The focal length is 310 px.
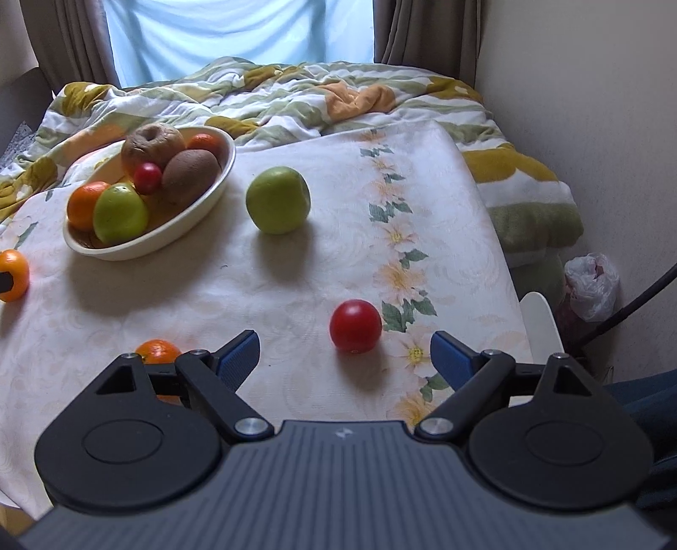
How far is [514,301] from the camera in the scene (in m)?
0.186

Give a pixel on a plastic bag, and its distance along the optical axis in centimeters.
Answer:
(592, 285), 49.9 centimeters

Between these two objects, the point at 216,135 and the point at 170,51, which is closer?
the point at 216,135

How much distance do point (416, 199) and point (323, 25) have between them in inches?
51.48

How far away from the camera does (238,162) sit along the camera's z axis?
31.4 centimetres

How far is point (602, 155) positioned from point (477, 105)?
0.391 m

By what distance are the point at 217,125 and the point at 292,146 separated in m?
0.416

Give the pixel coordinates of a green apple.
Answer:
(277,200)

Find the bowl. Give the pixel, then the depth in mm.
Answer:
[199,212], 228 mm

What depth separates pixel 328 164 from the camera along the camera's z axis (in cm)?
30.2

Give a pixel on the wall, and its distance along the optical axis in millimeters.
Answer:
(592,127), 497 millimeters

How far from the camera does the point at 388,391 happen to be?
16.6cm

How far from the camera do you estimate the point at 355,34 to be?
1.157 m

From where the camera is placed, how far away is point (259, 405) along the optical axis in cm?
16.0

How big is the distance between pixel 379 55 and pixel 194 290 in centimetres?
133.4

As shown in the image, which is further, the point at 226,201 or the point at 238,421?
the point at 226,201

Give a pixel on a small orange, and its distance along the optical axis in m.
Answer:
(158, 352), 0.150 m

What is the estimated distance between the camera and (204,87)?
0.870 meters

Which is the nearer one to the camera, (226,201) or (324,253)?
(324,253)

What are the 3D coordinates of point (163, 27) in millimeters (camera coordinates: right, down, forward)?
(-837, -1089, 994)

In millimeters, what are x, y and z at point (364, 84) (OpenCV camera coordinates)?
(71, -554, 890)

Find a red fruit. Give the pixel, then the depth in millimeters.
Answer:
(355,325), 170 millimeters

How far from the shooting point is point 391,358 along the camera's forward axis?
179 mm
